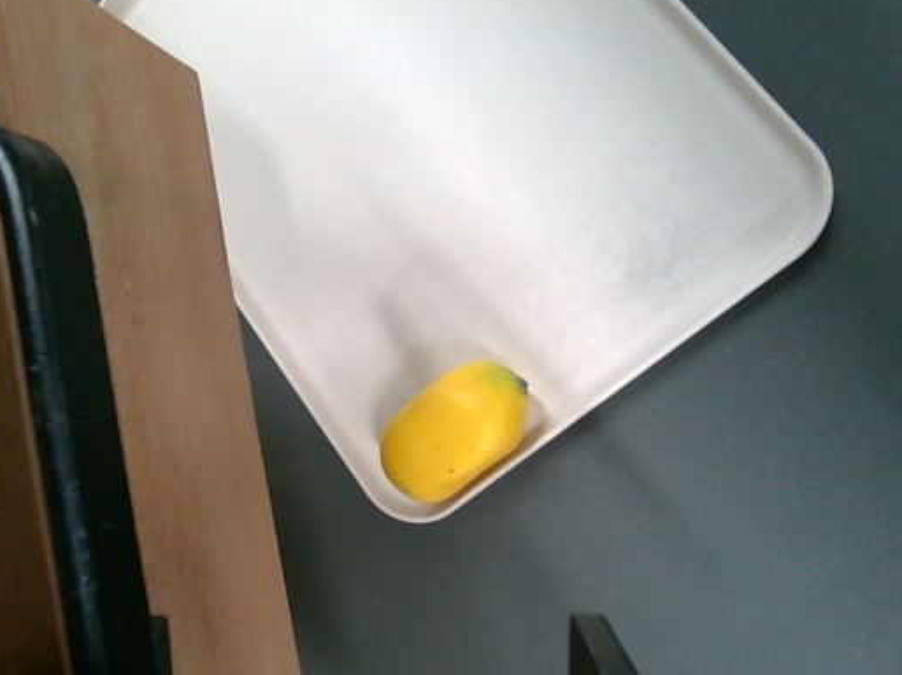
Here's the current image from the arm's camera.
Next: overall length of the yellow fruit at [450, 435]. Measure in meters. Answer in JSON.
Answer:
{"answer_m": 0.081}
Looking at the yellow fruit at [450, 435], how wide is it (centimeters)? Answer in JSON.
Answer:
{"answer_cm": 4.9}
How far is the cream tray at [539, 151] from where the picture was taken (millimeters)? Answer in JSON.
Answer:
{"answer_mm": 336}
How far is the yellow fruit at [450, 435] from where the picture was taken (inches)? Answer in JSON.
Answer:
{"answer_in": 12.3}
